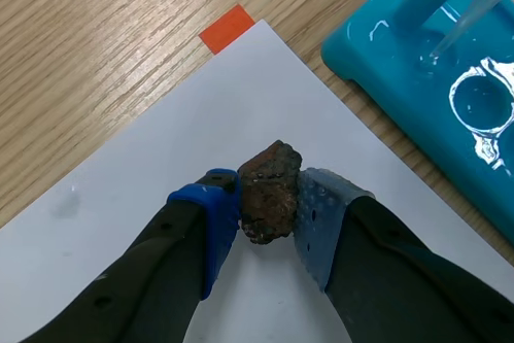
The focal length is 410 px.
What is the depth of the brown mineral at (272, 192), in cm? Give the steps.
Actual span: about 1.8 cm
Edges: (241, 189), (297, 195)
Apparent span = sqrt((297 - 241)^2 + (195 - 189)^2) = 56 px
Distance from the camera = focal length * actual span / apparent span = 410 * 1.8 / 56 = 13.2 cm
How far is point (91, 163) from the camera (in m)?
0.133
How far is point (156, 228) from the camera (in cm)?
10.2
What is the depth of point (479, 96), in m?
0.129
